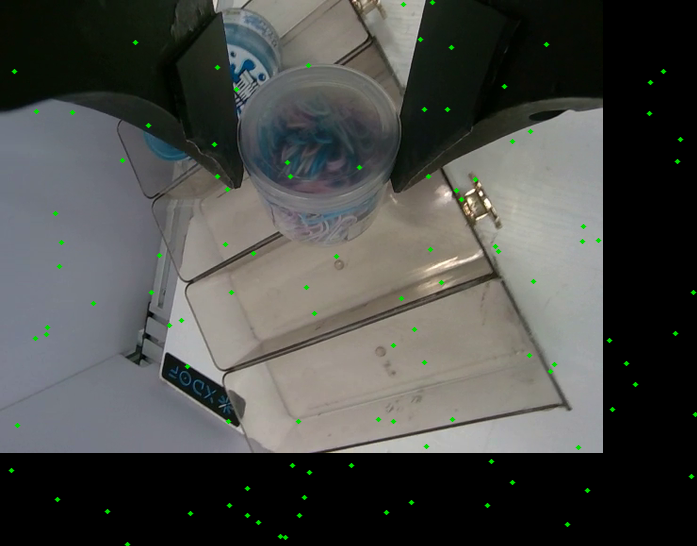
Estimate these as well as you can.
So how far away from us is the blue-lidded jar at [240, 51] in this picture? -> Approx. 221 mm.
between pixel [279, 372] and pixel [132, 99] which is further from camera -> Pixel [279, 372].
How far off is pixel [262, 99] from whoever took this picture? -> Approx. 135 mm.
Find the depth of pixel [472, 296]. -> Approx. 271 mm.
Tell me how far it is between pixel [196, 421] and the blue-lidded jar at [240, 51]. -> Approx. 363 mm.
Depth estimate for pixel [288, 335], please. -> Approx. 329 mm.
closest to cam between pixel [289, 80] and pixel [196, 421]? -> Pixel [289, 80].
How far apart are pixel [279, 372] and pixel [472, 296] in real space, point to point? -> Approx. 187 mm.
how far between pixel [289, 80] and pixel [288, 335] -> Approx. 247 mm.
